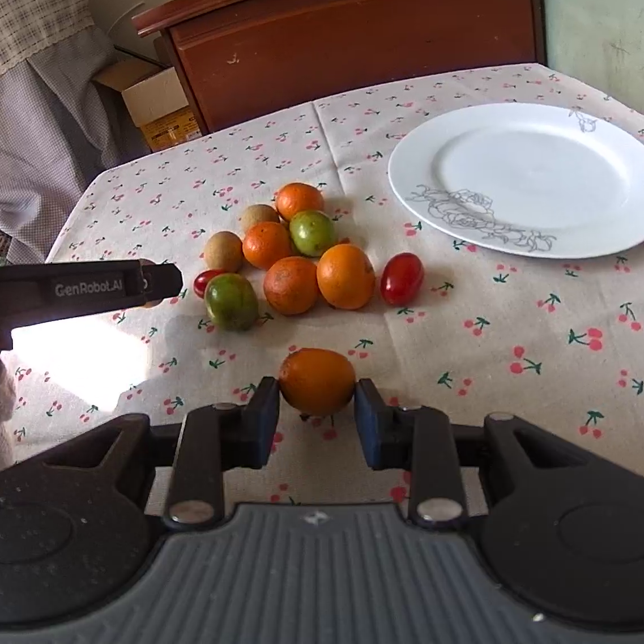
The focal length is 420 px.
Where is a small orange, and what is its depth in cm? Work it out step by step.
Position in the image: (344, 269)
Opposite edges: (346, 243), (346, 308)
Size in pixels = 308 - 243 = 65 px
Physical size ~ 3.2 cm
Distance from the camera = focal length * physical size / size in pixels = 420 * 3.2 / 65 = 20.7 cm
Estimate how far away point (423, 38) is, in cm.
41.2
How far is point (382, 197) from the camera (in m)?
0.285
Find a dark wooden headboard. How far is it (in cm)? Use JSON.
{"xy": [278, 36], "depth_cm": 41.2}
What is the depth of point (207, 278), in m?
0.243
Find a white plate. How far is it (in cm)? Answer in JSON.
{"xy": [526, 179], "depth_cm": 25.4}
